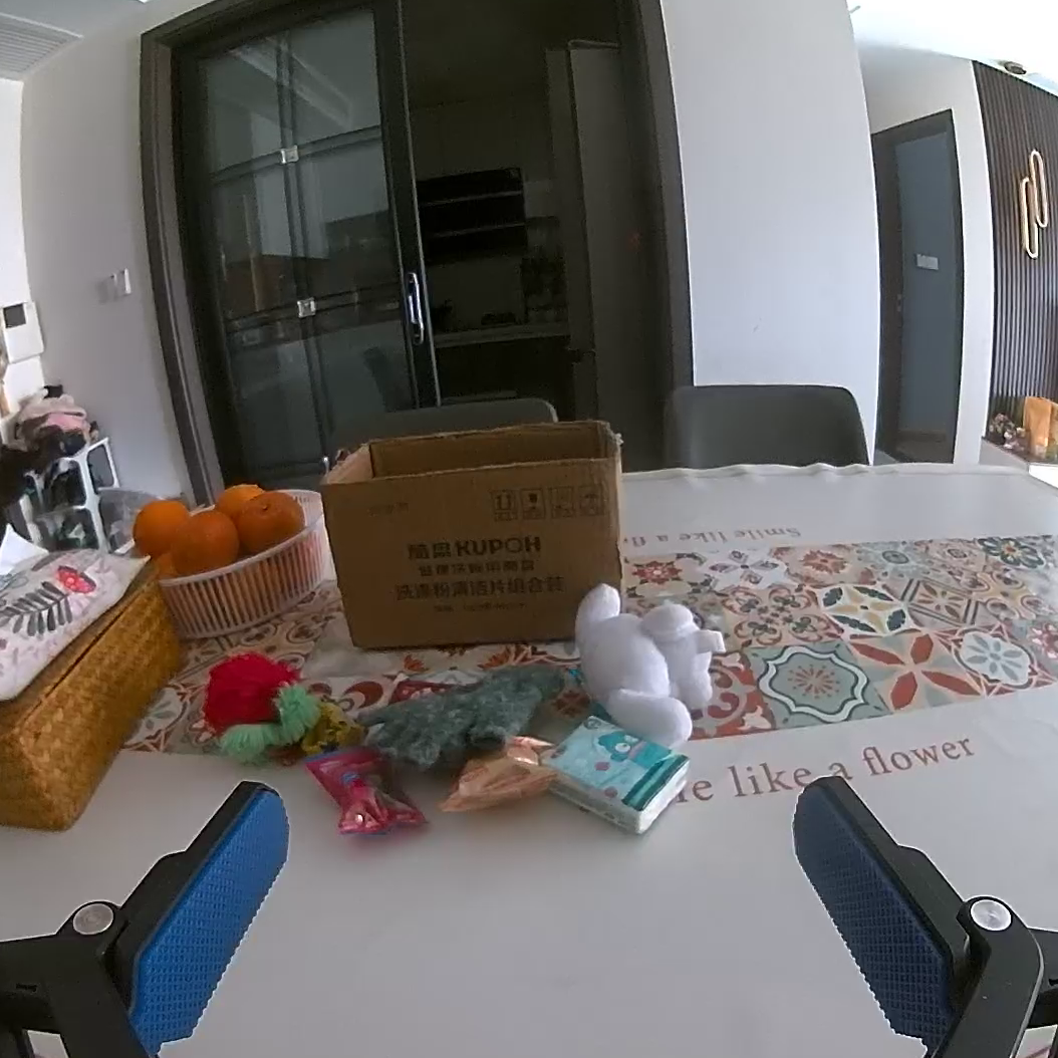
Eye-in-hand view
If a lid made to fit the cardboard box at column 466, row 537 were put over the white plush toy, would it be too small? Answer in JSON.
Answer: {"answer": "no"}
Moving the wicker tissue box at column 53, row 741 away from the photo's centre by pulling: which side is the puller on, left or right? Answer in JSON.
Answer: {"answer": "left"}
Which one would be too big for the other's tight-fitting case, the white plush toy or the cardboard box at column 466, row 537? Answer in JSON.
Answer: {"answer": "the cardboard box"}
